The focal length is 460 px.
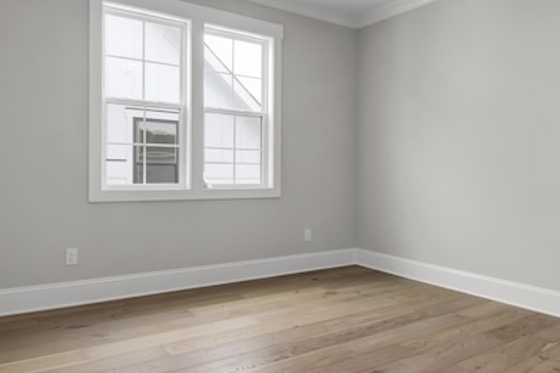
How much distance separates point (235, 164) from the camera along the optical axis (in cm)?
458

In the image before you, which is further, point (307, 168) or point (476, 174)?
point (307, 168)

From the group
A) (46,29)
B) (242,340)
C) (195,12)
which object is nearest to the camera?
(242,340)

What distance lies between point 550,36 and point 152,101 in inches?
127

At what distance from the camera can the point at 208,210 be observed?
13.9 feet

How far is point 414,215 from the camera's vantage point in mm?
4489

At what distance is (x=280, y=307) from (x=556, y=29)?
295cm

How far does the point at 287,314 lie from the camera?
338cm

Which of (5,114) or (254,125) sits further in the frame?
(254,125)

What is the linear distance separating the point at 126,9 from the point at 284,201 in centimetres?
225

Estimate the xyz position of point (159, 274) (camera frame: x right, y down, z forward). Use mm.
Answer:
(-1014, 746, 3985)

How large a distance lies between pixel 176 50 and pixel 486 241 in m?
3.16

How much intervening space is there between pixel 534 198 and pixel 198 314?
8.85 feet

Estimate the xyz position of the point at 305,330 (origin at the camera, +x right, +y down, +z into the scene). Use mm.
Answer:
(174, 946, 3042)

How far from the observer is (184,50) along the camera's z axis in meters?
4.14

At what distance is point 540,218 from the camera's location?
3.43 meters

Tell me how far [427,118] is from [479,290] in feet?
5.39

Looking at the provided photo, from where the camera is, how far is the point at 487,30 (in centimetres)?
378

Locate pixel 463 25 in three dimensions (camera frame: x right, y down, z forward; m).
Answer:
(1.63, -1.43, 3.99)

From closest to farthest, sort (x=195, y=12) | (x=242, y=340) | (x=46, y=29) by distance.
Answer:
(x=242, y=340), (x=46, y=29), (x=195, y=12)

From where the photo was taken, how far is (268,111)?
182 inches

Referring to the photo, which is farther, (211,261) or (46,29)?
(211,261)

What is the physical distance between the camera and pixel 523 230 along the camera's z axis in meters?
3.55
